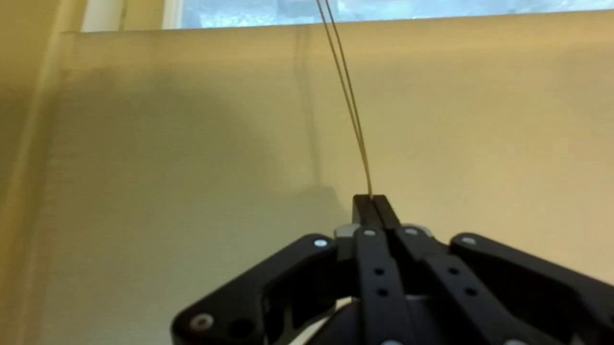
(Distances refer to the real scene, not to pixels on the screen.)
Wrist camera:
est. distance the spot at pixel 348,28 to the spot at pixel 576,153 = 16.7 centimeters
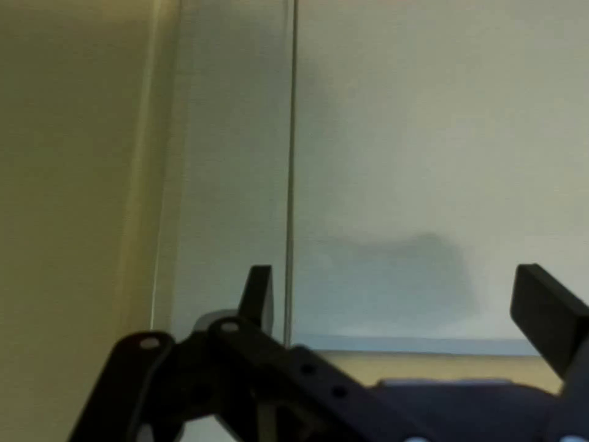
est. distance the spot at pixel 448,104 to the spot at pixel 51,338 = 22.4 centimeters
